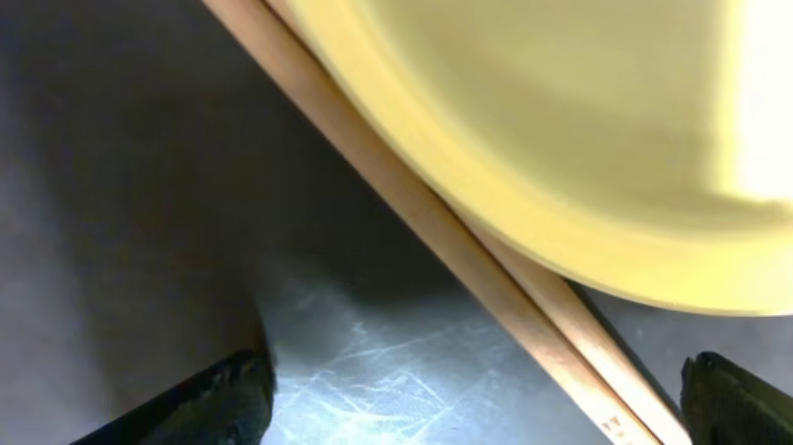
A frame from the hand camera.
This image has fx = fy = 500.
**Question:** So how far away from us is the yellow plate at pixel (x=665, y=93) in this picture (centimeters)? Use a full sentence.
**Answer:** In camera coordinates, the yellow plate has a depth of 10.1 centimetres.

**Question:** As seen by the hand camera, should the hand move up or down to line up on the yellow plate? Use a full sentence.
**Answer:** Aiming the end effector at the yellow plate requires, in the camera image, a move up.

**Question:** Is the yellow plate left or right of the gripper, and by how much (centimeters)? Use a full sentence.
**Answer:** The lateral move that lines the hand up with the yellow plate is 4.0 centimetres to the right.

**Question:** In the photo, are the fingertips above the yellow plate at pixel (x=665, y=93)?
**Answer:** No.

